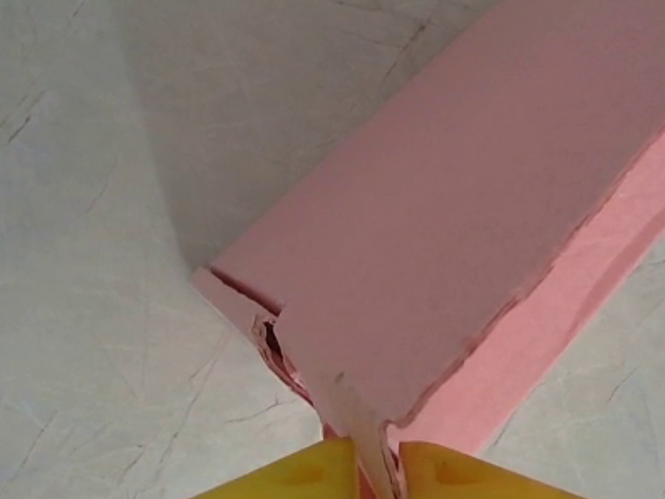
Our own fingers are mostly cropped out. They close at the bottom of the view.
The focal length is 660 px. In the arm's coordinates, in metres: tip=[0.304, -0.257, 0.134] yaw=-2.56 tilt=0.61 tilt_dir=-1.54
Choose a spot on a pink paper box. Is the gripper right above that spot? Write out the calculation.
Pink paper box: pixel (422, 277)
Where the gripper would land: (249, 364)
Offset right in the picture ~ 0.002 m
Offset up in the picture ~ 0.029 m
Picture right, in the arm's axes = (cos(yaw), sin(yaw)) = (cos(-2.56), sin(-2.56)) = (-0.836, -0.549)
Picture up, in the arm's axes = (-sin(yaw), cos(yaw)) = (0.549, -0.836)
Move = offset right * picture right + offset up * picture up = 0.002 * (-0.836, -0.549) + 0.029 * (0.549, -0.836) = (0.014, -0.025) m
New position = tip + move = (0.304, -0.257) + (0.014, -0.025) = (0.318, -0.282) m
Distance to move = sqrt(0.014**2 + (-0.025)**2) = 0.029 m
Lined up (within 0.02 m)? 0.029 >= 0.02, so no
